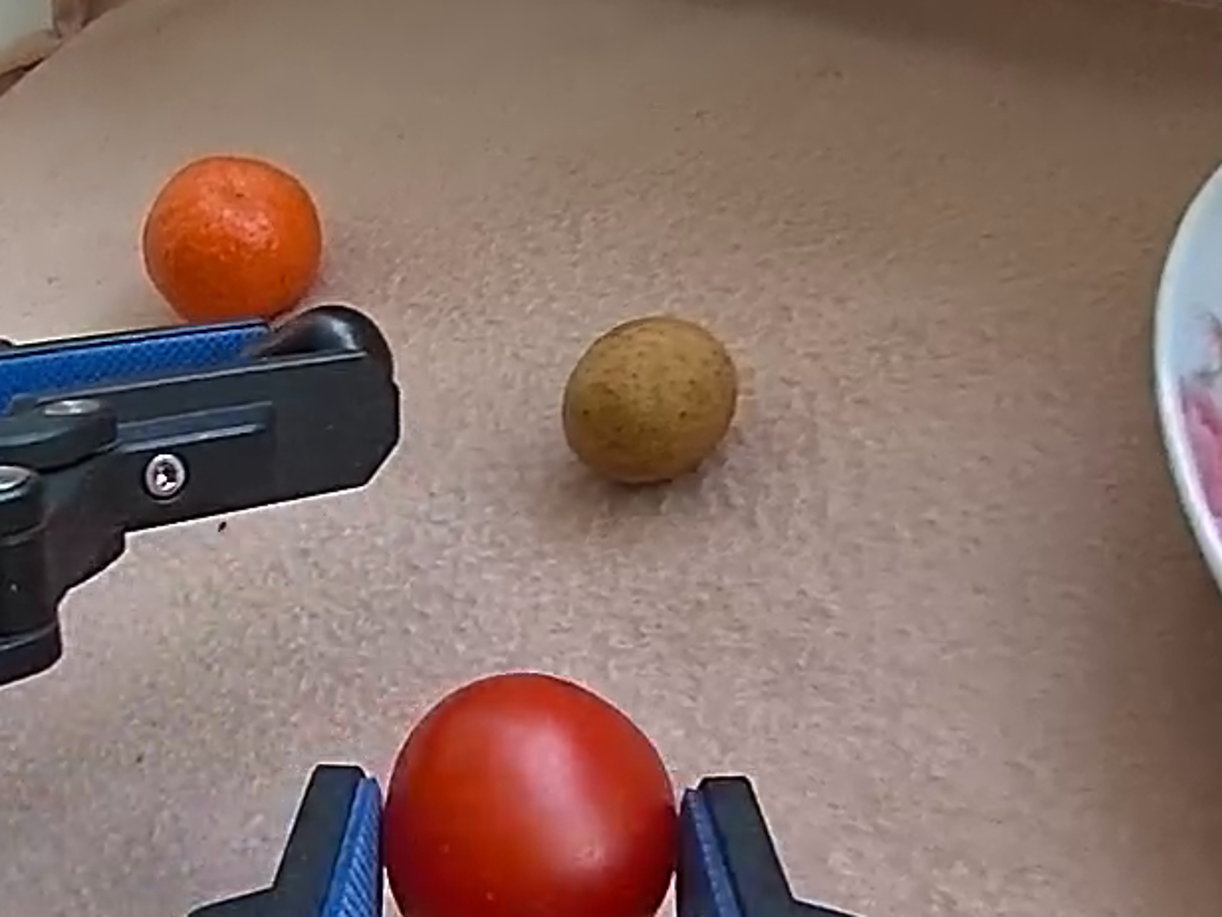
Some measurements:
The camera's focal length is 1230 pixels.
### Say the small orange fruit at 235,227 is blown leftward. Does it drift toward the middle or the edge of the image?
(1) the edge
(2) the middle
(1)

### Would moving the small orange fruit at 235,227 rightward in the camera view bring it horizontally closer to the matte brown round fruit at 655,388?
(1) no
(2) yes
(2)

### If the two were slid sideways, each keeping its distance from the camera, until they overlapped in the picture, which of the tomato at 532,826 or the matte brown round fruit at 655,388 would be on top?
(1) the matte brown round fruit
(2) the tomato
(2)

